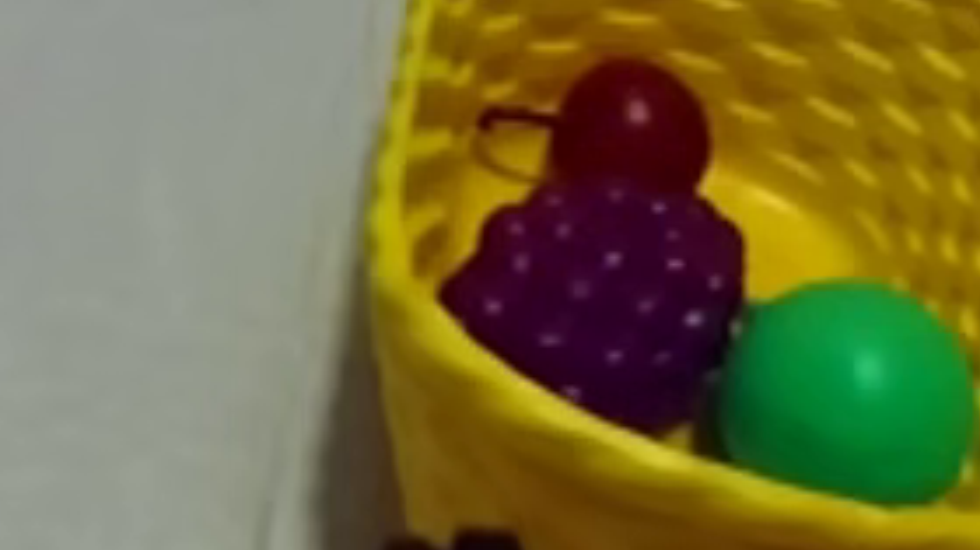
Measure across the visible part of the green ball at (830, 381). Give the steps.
True size ≈ 6.2 cm
Edges: (728, 356), (976, 418)
Size in the image = √((976 − 728)² + (418 − 356)²) = 256 px
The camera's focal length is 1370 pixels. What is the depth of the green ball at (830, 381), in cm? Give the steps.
Depth = focal length × true size / size in the image = 1370 × 6.2 / 256 = 33.2 cm
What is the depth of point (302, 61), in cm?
41.9
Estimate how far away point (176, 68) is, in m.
0.40
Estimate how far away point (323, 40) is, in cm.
42.9
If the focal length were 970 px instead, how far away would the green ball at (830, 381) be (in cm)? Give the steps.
Depth = focal length × true size / size in the image = 970 × 6.2 / 256 = 23.5 cm
